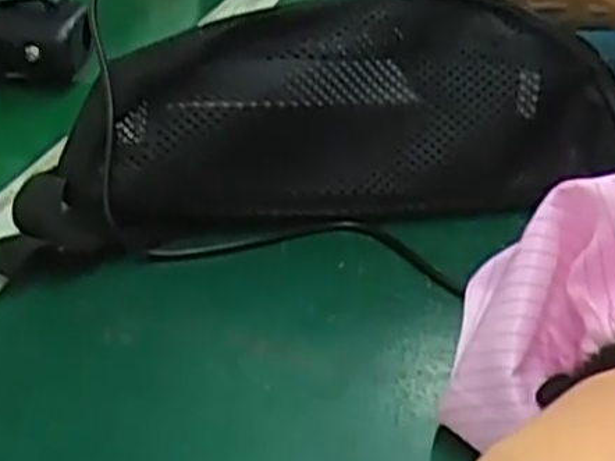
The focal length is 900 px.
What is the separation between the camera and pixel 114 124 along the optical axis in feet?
1.257

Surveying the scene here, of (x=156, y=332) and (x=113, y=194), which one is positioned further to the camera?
(x=113, y=194)

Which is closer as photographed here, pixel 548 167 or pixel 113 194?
pixel 113 194

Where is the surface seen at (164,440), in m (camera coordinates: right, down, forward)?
(-0.046, 0.068, 0.293)

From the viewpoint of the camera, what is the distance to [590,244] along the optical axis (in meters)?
0.286

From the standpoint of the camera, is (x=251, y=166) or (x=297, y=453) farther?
(x=251, y=166)

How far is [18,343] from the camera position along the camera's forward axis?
33.1 centimetres

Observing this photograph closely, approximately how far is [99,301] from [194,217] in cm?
6.5

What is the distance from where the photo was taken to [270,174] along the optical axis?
40.9 cm

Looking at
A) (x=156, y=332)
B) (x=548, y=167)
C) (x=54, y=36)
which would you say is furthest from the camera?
(x=54, y=36)

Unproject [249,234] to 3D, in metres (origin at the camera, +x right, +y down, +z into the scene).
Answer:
(-0.026, 0.002, 0.409)

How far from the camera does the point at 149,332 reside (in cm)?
34.1

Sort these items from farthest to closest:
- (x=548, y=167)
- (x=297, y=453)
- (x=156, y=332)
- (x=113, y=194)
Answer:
(x=548, y=167) → (x=113, y=194) → (x=156, y=332) → (x=297, y=453)

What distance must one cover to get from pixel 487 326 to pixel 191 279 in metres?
0.144

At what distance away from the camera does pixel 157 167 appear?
39.4cm

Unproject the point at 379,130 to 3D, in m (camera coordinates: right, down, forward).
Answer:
(0.034, -0.047, 0.420)

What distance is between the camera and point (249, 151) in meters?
0.404

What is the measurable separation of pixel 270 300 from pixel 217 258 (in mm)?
39

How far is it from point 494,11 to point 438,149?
6.9cm

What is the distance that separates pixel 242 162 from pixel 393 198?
74 mm

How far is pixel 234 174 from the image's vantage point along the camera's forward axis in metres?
0.404

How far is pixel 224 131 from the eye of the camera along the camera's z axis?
15.67 inches

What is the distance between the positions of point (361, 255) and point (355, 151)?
5.0 centimetres
